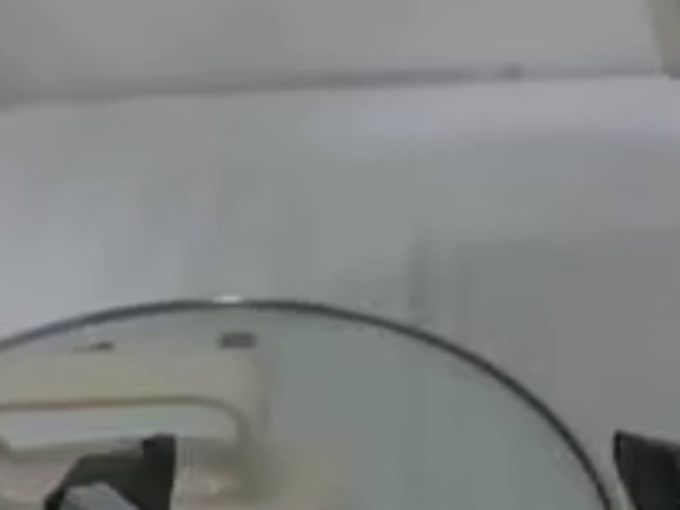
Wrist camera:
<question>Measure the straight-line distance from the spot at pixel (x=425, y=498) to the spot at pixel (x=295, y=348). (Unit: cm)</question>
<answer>9.5 cm</answer>
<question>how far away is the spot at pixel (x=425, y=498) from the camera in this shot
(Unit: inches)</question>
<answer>13.4 in</answer>
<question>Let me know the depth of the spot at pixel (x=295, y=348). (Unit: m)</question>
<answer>0.414 m</answer>
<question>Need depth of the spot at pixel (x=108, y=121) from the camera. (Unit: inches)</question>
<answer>25.9 in</answer>
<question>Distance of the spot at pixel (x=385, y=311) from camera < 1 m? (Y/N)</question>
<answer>Y</answer>
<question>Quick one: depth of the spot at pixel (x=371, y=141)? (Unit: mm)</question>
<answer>599 mm</answer>
